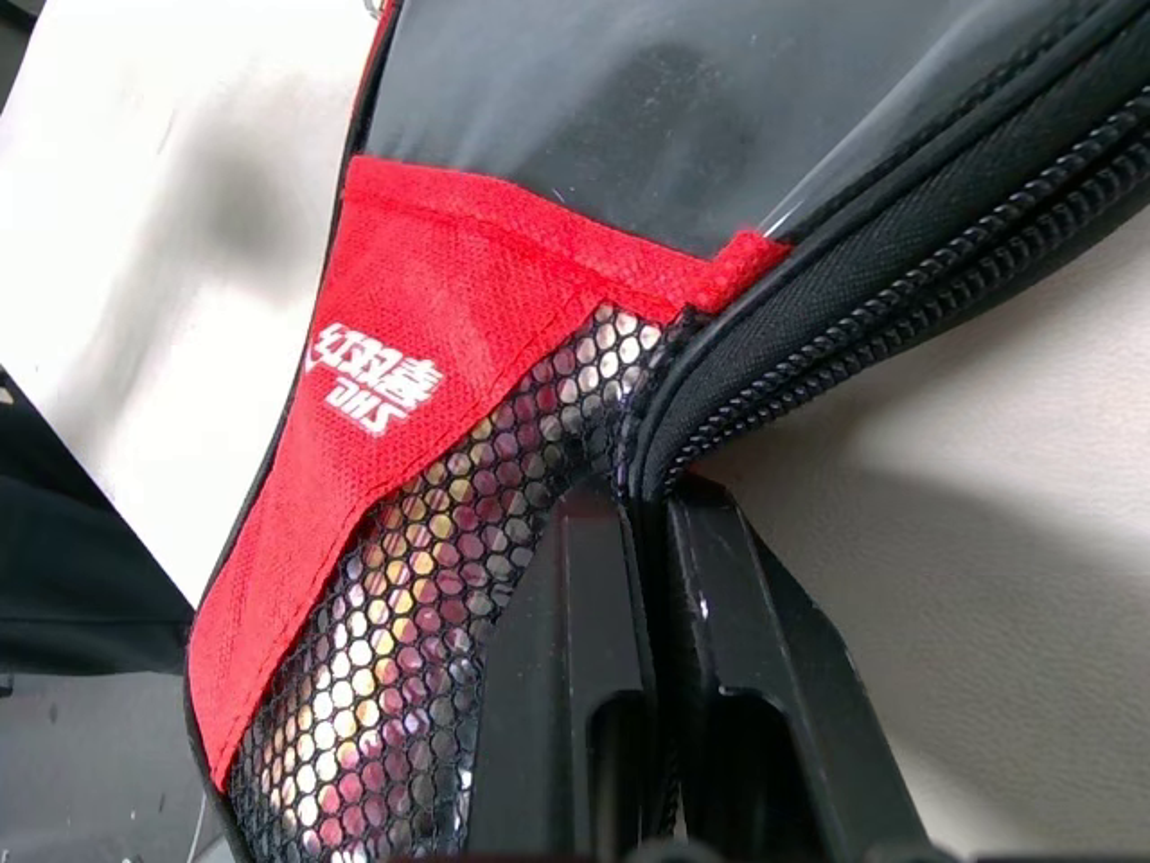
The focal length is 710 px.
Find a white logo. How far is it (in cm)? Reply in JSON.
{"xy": [381, 385], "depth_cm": 11.5}
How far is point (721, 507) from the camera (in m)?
0.081
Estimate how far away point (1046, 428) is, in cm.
8.7
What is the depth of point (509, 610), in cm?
7.0
